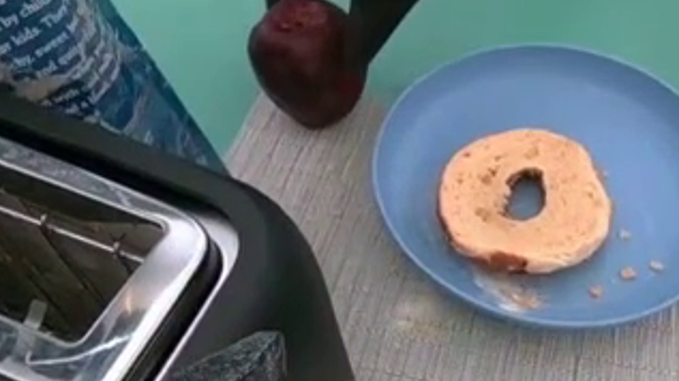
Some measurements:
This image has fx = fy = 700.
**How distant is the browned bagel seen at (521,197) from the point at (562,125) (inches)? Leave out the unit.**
2.6

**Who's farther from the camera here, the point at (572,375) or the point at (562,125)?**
point at (562,125)

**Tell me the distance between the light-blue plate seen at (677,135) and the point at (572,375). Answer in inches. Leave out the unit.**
6.4

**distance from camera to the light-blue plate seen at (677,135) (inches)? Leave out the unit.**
15.1

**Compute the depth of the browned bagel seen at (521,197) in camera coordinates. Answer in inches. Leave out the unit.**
14.7

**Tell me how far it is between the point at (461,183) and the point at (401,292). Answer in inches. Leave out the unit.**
2.7

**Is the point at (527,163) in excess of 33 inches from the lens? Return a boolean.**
false

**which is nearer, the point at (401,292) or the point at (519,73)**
point at (401,292)

